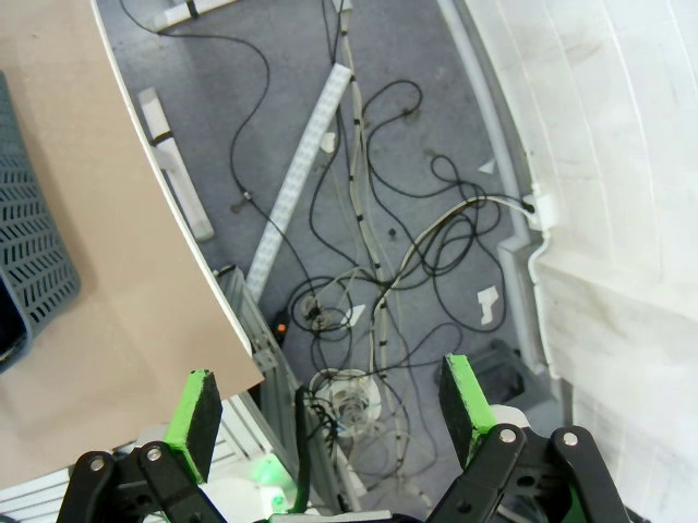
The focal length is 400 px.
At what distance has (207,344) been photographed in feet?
1.25

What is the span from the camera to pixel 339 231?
1.28 metres

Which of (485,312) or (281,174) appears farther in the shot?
(485,312)

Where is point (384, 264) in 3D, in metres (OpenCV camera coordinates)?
(0.120, -0.030, 1.331)

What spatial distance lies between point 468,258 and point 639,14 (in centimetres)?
100.4

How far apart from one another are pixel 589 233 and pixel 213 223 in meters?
1.21

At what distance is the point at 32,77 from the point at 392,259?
117.0cm

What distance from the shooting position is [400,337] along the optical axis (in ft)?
4.61

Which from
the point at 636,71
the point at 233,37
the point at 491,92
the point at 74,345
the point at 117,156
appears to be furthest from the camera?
the point at 491,92

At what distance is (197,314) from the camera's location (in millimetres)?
372

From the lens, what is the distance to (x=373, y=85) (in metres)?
1.19

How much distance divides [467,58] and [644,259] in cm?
88.6

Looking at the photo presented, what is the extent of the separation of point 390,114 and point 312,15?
16.82 inches

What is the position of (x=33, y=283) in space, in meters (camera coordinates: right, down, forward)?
(-0.255, 0.009, 0.248)

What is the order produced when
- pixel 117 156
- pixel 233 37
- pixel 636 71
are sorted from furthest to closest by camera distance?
pixel 233 37
pixel 636 71
pixel 117 156

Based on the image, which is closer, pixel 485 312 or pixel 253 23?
pixel 253 23

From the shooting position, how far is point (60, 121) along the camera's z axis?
29.6 centimetres

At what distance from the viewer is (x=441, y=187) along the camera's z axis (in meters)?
1.31

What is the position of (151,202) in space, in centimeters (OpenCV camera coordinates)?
(-18.6, -6.7, 33.8)

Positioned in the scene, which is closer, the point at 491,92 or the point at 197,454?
the point at 197,454

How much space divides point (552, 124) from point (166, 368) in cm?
121.4

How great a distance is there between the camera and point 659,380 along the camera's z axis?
0.86m

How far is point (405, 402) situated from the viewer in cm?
147.3
